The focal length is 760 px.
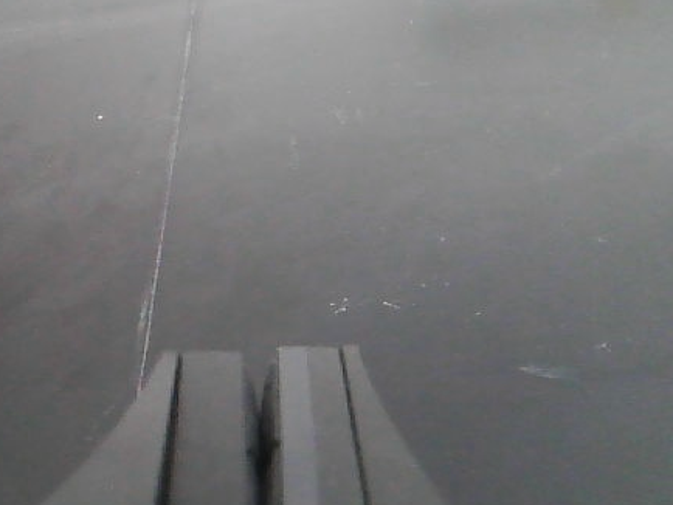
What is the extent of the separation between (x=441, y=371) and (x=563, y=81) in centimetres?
23.6

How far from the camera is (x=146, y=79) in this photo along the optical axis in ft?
1.673

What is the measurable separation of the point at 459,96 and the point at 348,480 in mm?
393

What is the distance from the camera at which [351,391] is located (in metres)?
0.102

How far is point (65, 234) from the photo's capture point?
0.379 m

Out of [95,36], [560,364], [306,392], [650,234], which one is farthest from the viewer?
[95,36]

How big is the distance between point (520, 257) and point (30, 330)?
0.707 feet

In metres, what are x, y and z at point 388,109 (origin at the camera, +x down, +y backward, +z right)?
(-0.084, -0.450, 0.031)

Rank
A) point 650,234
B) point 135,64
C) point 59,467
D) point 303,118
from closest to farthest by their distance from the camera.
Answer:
point 59,467, point 650,234, point 303,118, point 135,64

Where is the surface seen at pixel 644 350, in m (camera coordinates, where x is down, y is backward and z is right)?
(0.036, -0.297, 0.112)

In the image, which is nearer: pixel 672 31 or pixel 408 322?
pixel 408 322

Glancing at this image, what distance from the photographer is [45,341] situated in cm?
32.1

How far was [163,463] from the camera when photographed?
0.282 feet

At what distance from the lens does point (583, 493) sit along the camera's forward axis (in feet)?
0.834

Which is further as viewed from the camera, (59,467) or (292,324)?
(292,324)

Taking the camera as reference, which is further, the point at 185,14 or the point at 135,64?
the point at 185,14

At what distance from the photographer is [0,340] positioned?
32.3cm

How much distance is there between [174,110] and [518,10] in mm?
250

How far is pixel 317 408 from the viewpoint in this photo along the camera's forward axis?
9.8cm

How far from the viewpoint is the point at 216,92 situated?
48.9cm

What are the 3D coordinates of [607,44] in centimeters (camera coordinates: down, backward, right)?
(-13.0, -48.8, 16.6)

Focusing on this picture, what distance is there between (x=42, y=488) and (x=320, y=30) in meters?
0.385

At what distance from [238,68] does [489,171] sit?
0.665 ft
